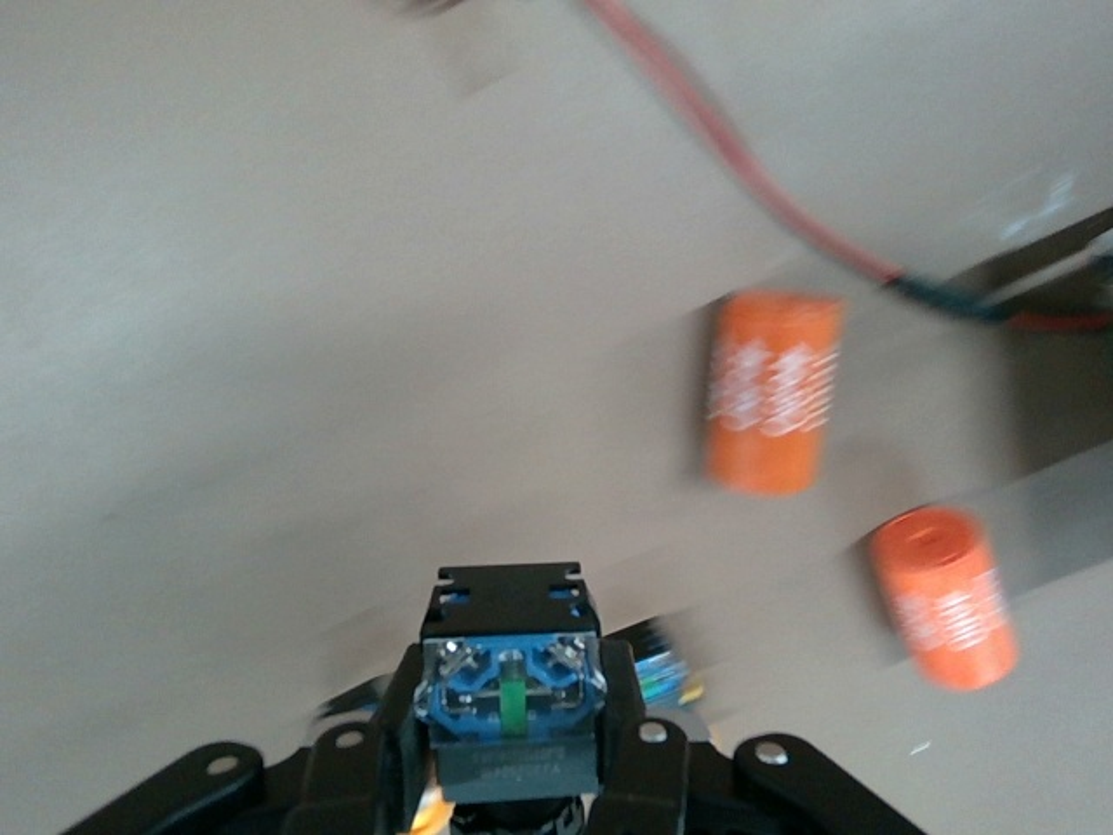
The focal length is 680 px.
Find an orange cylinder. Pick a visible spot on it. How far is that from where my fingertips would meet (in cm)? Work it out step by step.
Where the fingertips would meet: pixel (519, 680), depth ≈ 16.4 cm
Orange cylinder: pixel (778, 338), depth ≈ 26.0 cm
Forward = object depth − fingertip depth = 26.0 − 16.4 = 9.6 cm
Right of the fingertips ≈ 9.4 cm
Down from the fingertips ≈ -9.6 cm
Total distance = √(forward² + right² + down²) = √(9.6² + 9.4² + (-9.6)²) = 16.5 cm
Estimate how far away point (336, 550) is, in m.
0.32
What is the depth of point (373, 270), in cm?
27.5
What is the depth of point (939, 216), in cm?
29.2
